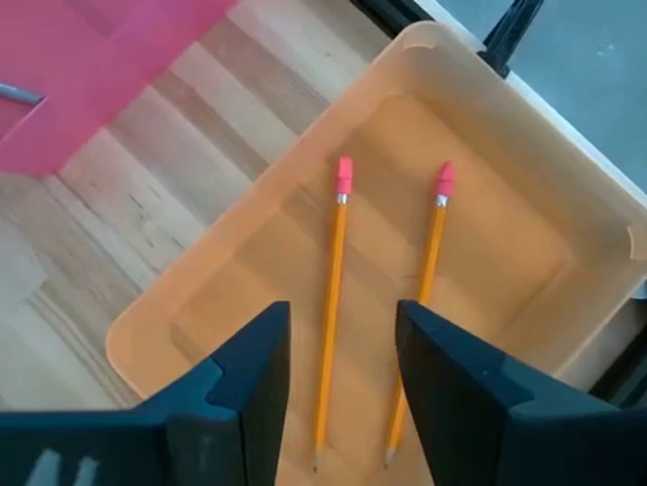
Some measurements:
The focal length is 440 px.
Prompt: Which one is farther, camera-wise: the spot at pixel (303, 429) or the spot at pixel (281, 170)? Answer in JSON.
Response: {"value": "spot at pixel (303, 429)"}

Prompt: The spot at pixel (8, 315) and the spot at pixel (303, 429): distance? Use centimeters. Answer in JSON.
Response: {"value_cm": 20.8}

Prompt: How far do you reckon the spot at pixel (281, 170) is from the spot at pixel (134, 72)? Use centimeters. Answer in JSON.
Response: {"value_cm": 11.6}

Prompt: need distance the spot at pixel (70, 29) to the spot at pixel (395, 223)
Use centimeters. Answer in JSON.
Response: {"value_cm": 26.3}

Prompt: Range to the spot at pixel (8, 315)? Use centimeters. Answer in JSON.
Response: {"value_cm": 27.8}

